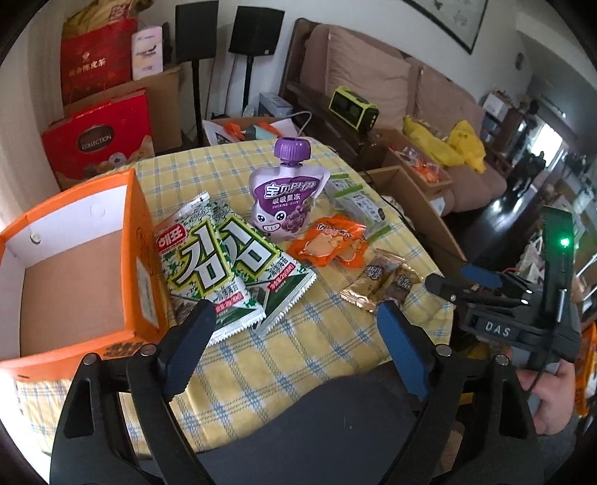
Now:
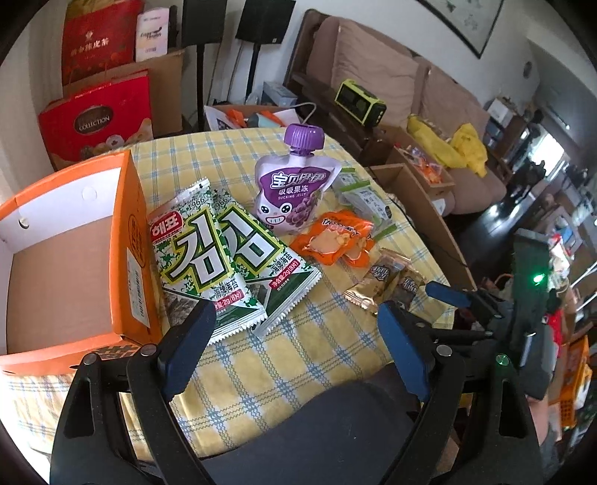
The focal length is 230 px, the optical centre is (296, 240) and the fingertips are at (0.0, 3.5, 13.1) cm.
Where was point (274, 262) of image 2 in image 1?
[271, 266]
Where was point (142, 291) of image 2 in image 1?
[151, 295]
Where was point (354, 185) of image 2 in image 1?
[347, 191]
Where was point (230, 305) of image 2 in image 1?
[231, 307]
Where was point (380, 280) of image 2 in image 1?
[374, 279]
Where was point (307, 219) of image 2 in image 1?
[302, 225]
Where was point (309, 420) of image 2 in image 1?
[306, 411]
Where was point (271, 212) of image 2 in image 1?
[267, 220]
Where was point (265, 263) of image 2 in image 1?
[263, 267]
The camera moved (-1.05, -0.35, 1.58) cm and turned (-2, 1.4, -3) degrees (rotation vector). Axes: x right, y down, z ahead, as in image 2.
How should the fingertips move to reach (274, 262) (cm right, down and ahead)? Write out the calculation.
Same point in image 1: (271, 266)
Lens distortion: small
Without the rotation = (271, 266) rotated by (2, -1.4, 3) degrees = (264, 256)
Shift in x = 264 − 274 = -10 px
Pixels from centre = 264 − 296 = -32 px
Depth = (focal length × move right − pixels from centre × move ahead) / shift = (230 × (-1.05) − (-32) × 1.58) / (-10) = (-241.5 − (-50.56)) / (-10) = -190.94 / (-10) = 19.1 cm
Right of the camera = (x − centre x) × depth / focal length = (274 − 296) × 19.1 / 230 = -1.8 cm
Down from the camera = (y − centre y) × depth / focal length = (262 − 240) × 19.1 / 230 = 1.8 cm
Offset = (right, down, depth) − fingertips = (-1.8, 1.8, 19.1) − (0.0, 3.5, 13.1) = (-1.8, -1.7, 6.0) cm
Between the fingers? no
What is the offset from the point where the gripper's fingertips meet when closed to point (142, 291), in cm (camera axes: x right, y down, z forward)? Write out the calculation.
Same point in image 1: (151, 295)
Lens distortion: too large to triangulate
Depth ≈ 13.2 cm
Right of the camera ≈ -10.8 cm
Down from the camera ≈ 3.6 cm
Offset = (right, down, depth) − fingertips = (-10.8, 3.6, 13.2) − (0.0, 3.5, 13.1) = (-10.8, 0.1, 0.1) cm
Between the fingers? no
